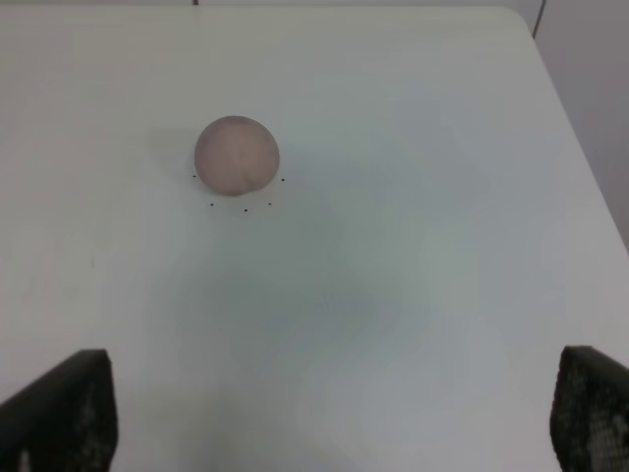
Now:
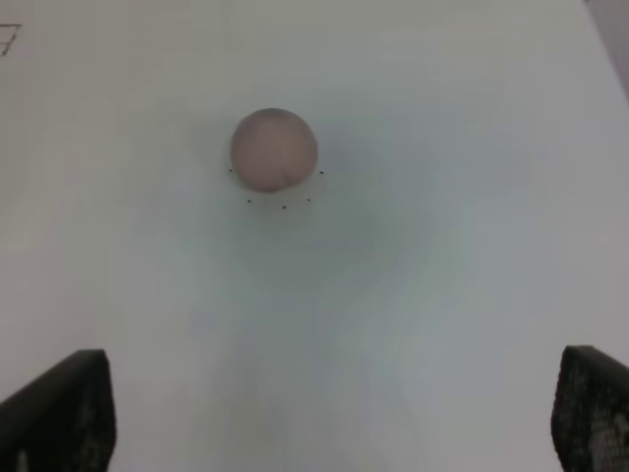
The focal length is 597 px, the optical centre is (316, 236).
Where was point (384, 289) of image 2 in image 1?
[342, 281]
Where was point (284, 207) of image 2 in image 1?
[247, 211]
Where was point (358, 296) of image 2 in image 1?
[317, 287]
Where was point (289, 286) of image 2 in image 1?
[251, 279]
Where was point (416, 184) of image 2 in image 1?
[371, 191]
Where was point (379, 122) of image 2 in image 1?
[338, 139]
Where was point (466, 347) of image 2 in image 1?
[418, 331]
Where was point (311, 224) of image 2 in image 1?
[272, 225]
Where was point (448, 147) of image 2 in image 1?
[401, 160]
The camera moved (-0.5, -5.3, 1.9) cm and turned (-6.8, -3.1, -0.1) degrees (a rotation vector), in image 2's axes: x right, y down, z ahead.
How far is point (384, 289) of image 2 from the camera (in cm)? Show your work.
In image 1: (342, 281)
Lens distortion: small
Corrected for the turn = (342, 281) rotated by (6.8, 3.1, 0.1) degrees = (374, 210)
Shift in y = 210 - 289 = -79 px
Pixels from centre = 210 - 236 = -26 px
Depth = (focal length · move down - pixels from centre · move ahead) / shift = (597 · (-5.3) - (-26) · 1.9) / (-79) = (-3164.1 - (-49.4)) / (-79) = -3114.7 / (-79) = 39.4 cm
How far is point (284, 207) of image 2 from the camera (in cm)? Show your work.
In image 1: (247, 211)
Lens distortion: small
Corrected for the turn = (247, 211) rotated by (6.8, 3.1, 0.1) degrees = (279, 140)
Shift in y = 140 - 207 = -67 px
Pixels from centre = 140 - 236 = -96 px
Depth = (focal length · move down - pixels from centre · move ahead) / shift = (597 · (-5.3) - (-96) · 1.9) / (-67) = (-3164.1 - (-182.4)) / (-67) = -2981.7 / (-67) = 44.5 cm
